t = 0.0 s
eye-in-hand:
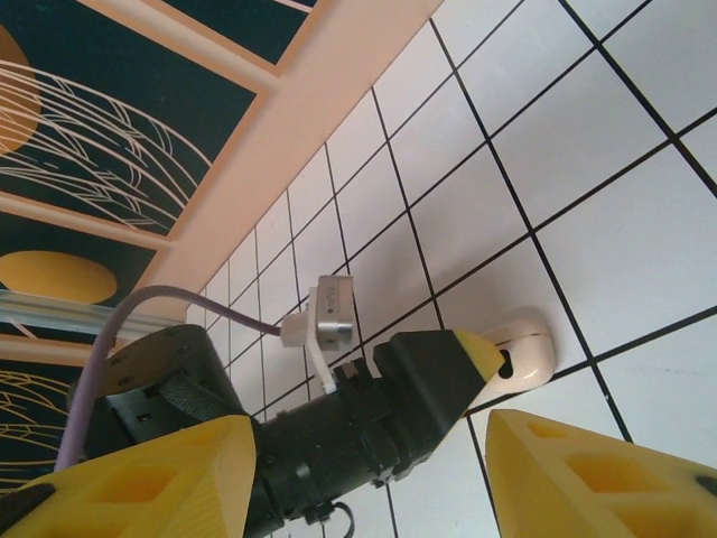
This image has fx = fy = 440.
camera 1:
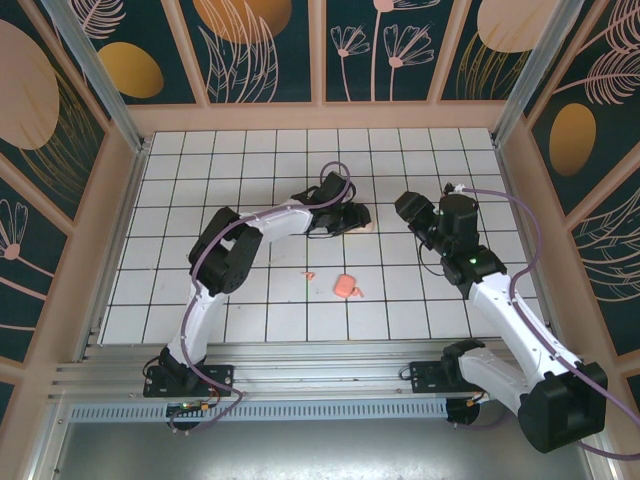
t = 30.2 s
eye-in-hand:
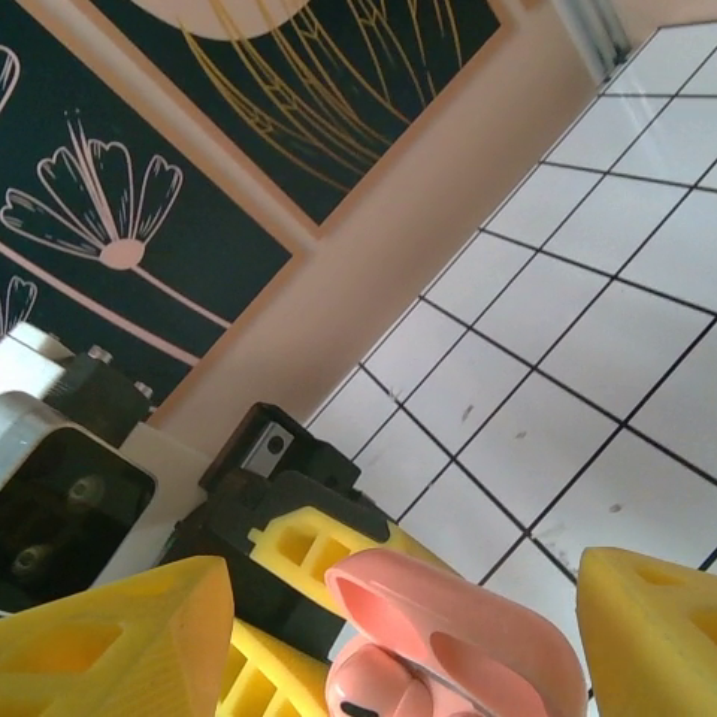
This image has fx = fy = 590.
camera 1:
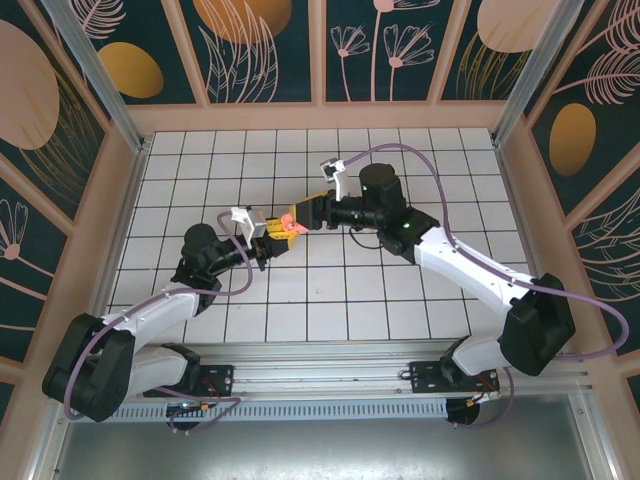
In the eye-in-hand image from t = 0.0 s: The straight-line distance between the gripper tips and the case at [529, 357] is 21 cm.
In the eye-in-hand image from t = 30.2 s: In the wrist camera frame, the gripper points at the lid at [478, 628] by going down.
